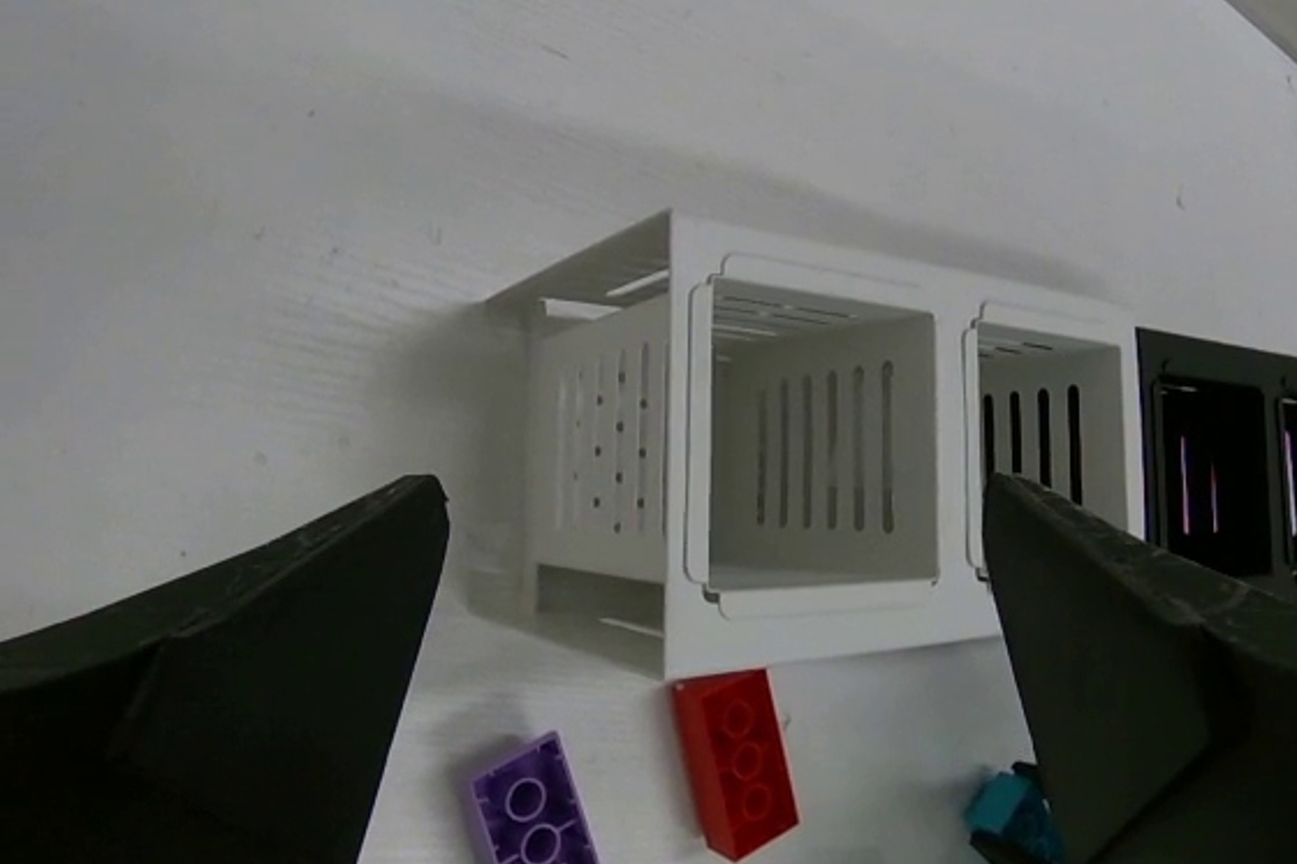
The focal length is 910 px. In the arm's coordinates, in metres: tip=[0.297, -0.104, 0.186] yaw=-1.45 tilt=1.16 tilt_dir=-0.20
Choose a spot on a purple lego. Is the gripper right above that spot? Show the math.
Purple lego: at (533, 839)
Where the gripper would land: (413, 523)
Error right in the image ~ 0.040 m
Error up in the image ~ -0.102 m
Image right, in the arm's axes = (cos(yaw), sin(yaw)) = (cos(-1.45), sin(-1.45)) = (0.121, -0.993)
Image up, in the arm's axes = (-sin(yaw), cos(yaw)) = (0.993, 0.121)
Move = error right * image right + error up * image up = 0.040 * (0.121, -0.993) + (-0.102) * (0.993, 0.121) = (-0.096, -0.052) m
New position = tip + move = (0.297, -0.104) + (-0.096, -0.052) = (0.201, -0.156) m
Length of the move = sqrt((-0.096)**2 + (-0.052)**2) = 0.109 m
Lined up (within 0.02 m)? 0.109 >= 0.02, so no
